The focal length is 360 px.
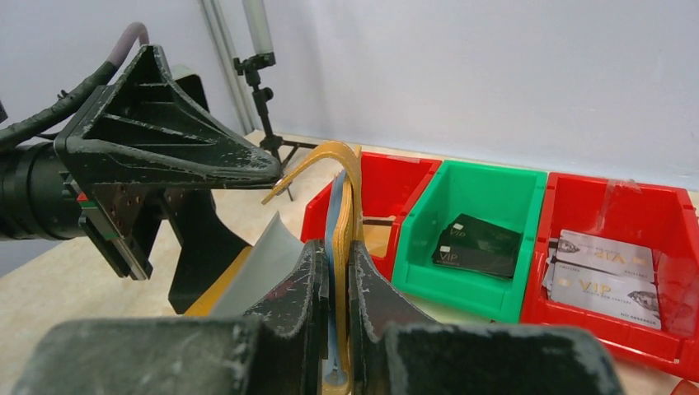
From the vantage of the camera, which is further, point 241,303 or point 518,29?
point 518,29

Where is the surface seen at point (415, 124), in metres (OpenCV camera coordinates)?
(0.122, -0.141, 0.666)

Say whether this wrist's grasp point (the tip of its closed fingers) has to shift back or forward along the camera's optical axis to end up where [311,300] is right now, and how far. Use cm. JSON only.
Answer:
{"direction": "back", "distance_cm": 6.2}

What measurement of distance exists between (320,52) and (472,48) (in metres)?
0.30

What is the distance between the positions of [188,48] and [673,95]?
824 mm

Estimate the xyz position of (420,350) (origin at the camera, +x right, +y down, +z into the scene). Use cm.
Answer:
(0.6, 1.4, 3.2)

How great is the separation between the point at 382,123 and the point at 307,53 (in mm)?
208

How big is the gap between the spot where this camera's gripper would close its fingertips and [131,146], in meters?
0.11

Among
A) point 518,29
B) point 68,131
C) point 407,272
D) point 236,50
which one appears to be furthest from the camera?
point 236,50

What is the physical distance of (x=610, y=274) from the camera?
1.178 ft

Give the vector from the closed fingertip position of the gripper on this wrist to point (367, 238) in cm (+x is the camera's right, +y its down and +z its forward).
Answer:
(2.7, 3.0, 31.9)

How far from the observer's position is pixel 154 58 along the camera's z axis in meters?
0.20

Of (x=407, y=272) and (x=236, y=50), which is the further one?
(x=236, y=50)

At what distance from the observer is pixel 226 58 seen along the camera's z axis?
2.653 feet

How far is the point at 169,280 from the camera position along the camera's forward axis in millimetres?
466

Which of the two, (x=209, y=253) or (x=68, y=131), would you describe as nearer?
(x=68, y=131)

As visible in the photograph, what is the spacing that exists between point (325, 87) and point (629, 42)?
49.8 centimetres

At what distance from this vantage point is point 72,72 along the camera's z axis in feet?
1.93

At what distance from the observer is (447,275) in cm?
34.2

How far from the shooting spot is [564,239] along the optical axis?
406 mm

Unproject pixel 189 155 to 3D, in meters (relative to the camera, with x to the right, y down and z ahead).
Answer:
(-0.073, -0.020, 0.162)

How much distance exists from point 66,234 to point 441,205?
36.7 cm

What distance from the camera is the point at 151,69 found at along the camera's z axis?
0.655 ft

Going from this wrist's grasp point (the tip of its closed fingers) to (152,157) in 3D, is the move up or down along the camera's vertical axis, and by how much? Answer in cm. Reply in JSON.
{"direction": "up", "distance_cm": 3.8}

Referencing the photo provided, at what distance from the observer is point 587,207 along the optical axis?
0.39 m

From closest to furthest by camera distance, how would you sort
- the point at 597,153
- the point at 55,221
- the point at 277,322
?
the point at 277,322, the point at 55,221, the point at 597,153

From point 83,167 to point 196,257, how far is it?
106 millimetres
